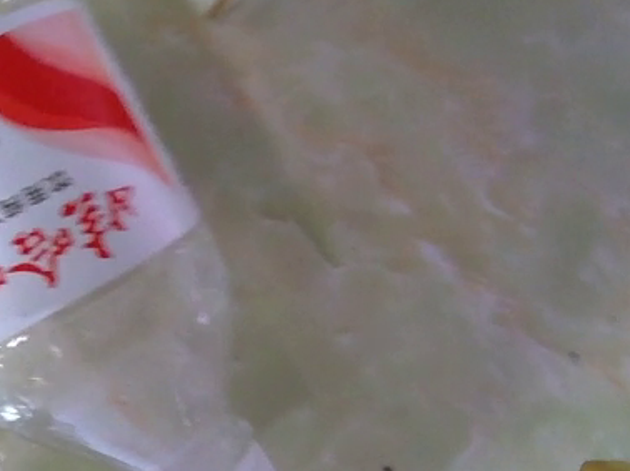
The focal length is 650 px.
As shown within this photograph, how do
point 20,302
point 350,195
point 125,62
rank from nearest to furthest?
1. point 20,302
2. point 125,62
3. point 350,195

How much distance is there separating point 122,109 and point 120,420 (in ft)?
0.198

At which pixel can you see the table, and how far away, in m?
(507, 228), 0.206 m

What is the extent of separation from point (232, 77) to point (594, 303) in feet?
0.451

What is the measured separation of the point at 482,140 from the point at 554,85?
29 mm

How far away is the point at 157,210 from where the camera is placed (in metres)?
0.120

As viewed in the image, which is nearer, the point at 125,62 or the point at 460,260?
the point at 125,62

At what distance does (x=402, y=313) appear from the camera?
200 millimetres

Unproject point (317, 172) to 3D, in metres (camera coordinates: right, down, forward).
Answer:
(0.000, -0.018, 0.187)

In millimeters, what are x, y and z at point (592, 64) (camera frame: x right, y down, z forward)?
(85, -53, 208)

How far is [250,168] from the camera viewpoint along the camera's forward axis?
181mm

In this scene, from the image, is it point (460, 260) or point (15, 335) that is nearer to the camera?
point (15, 335)

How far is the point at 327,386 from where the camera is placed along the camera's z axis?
0.196 m

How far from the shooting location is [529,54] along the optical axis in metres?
0.201

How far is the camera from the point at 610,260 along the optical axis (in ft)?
0.716

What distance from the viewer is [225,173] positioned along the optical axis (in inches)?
7.06

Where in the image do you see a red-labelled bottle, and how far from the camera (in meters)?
(40,228), 0.109 meters

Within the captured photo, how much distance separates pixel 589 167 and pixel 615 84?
27mm

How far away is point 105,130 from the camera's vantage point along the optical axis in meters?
0.115
